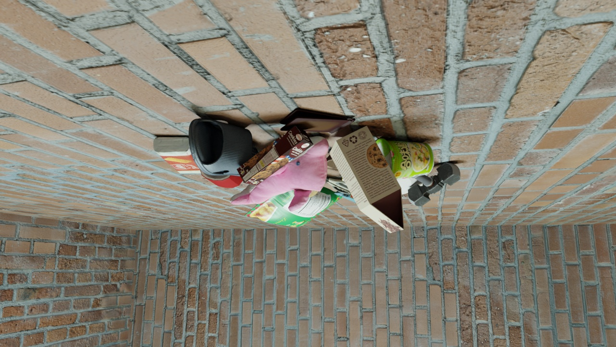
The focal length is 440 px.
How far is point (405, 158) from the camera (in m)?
0.90
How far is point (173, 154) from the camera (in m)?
1.02
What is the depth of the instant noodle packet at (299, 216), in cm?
131.7
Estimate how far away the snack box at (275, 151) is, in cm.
83.3
